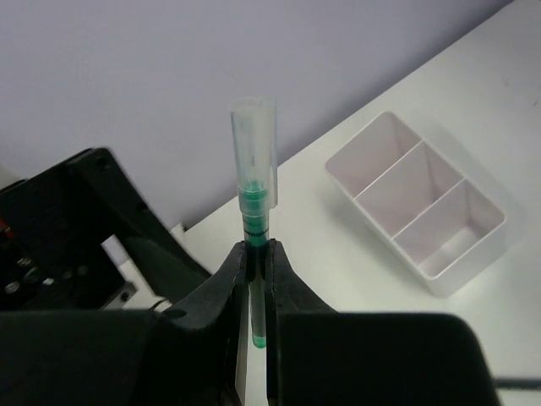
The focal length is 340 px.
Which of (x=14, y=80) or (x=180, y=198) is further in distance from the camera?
(x=180, y=198)

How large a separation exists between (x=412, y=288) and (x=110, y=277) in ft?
1.03

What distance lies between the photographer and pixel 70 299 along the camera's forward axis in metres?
0.18

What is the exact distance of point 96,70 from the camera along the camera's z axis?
1.408 ft

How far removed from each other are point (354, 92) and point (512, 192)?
0.955 feet

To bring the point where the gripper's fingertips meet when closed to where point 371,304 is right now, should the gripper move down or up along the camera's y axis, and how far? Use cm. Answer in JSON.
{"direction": "down", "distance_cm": 9.8}

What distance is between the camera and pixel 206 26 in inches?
16.92

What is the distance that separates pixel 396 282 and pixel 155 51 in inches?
16.51

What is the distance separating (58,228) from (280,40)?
40.3 centimetres

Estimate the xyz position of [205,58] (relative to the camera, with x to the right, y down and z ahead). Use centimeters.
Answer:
(-9.2, -20.2, 45.8)

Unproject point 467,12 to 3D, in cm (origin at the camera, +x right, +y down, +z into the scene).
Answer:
(30.6, -30.3, 51.9)

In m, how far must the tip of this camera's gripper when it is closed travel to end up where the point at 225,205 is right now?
0.48

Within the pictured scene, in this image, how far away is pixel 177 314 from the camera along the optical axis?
0.07 meters

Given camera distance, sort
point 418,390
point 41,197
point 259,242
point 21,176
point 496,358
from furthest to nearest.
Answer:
point 21,176
point 496,358
point 41,197
point 259,242
point 418,390

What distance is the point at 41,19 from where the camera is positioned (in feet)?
1.23

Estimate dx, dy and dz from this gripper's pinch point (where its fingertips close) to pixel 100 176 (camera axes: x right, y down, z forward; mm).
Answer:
(-88, -35, 31)

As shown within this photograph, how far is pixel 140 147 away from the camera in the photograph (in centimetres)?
52.5

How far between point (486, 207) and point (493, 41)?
1.042 feet

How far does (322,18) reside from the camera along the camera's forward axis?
0.46 meters

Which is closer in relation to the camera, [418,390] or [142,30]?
[418,390]

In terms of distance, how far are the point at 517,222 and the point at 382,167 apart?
6.01 inches

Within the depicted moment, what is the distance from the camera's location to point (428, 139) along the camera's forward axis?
0.46 meters

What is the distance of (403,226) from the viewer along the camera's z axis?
0.42 metres

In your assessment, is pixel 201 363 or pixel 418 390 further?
pixel 201 363

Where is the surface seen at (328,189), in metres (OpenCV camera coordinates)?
(0.086, -0.023, 0.510)

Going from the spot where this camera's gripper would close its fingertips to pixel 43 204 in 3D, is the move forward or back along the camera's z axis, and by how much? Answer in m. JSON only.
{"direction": "forward", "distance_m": 0.019}

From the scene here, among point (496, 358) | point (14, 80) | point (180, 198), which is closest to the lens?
point (496, 358)
